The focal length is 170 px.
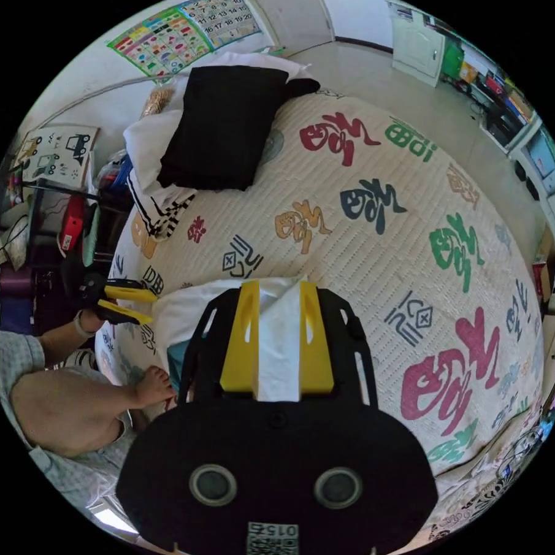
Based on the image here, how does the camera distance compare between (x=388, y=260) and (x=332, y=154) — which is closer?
(x=388, y=260)

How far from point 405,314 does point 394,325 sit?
0.069 feet

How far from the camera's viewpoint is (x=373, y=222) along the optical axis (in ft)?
0.71

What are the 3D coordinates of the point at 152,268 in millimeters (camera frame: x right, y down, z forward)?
(-299, -24, 348)

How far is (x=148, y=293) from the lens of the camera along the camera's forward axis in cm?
32.7

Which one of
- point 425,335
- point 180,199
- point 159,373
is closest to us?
point 425,335

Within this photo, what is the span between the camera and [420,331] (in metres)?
0.19

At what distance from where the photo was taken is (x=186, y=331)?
0.29 metres

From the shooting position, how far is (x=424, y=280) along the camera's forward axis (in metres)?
0.19

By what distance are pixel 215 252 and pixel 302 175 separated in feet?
0.63

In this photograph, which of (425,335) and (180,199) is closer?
(425,335)

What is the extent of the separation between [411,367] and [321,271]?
201 mm

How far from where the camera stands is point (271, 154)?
26.8cm

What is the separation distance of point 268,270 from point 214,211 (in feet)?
0.53

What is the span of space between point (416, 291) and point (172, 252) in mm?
448

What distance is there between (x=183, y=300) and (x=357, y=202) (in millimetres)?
346

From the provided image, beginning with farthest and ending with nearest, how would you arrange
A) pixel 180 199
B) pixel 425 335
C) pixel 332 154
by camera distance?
1. pixel 180 199
2. pixel 332 154
3. pixel 425 335

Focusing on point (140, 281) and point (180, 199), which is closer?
point (180, 199)

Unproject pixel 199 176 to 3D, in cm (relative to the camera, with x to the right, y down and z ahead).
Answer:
(-13.3, -17.2, 24.7)

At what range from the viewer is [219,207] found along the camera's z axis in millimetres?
293

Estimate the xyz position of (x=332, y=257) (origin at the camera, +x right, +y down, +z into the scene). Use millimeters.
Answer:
(76, -28, 230)

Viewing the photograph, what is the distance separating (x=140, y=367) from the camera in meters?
0.38

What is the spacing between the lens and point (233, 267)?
271mm
